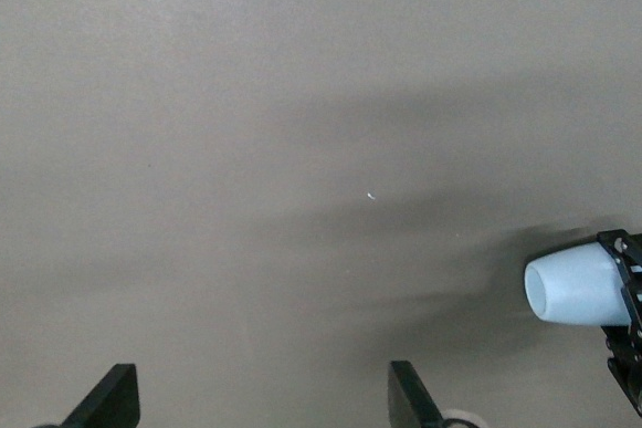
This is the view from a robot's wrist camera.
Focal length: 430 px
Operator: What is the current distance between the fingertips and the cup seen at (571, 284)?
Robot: 0.312 m
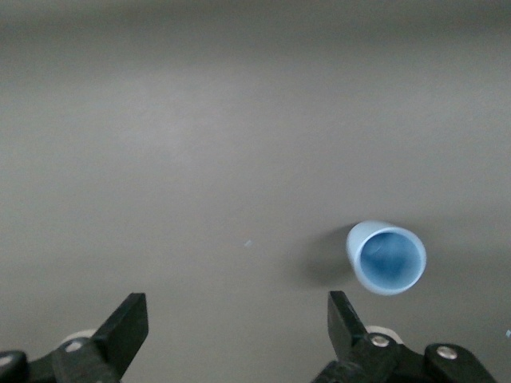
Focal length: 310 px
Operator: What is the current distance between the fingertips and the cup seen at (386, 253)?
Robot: 0.352 m
